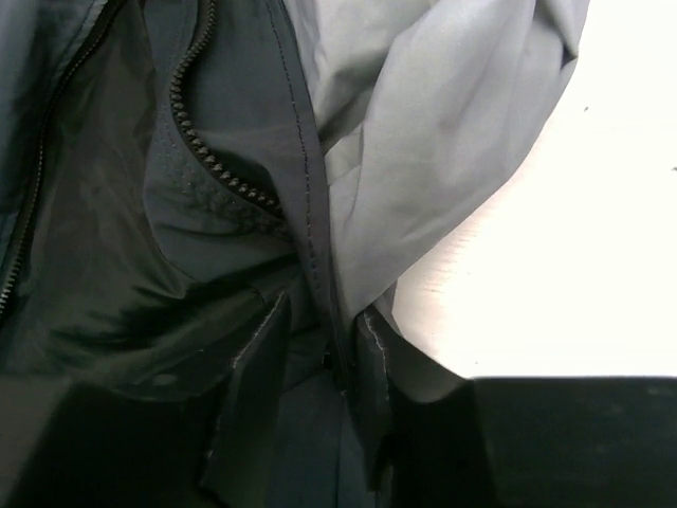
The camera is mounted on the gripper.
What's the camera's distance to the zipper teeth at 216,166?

18.5 cm.

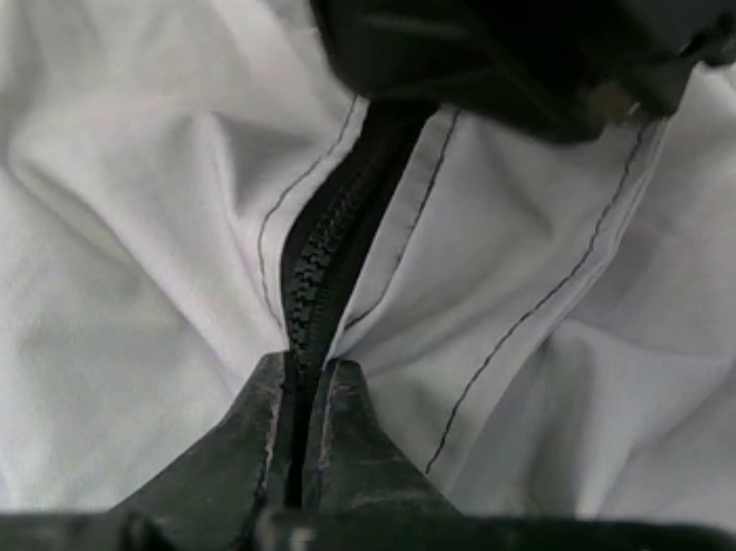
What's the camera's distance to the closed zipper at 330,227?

15.7 cm.

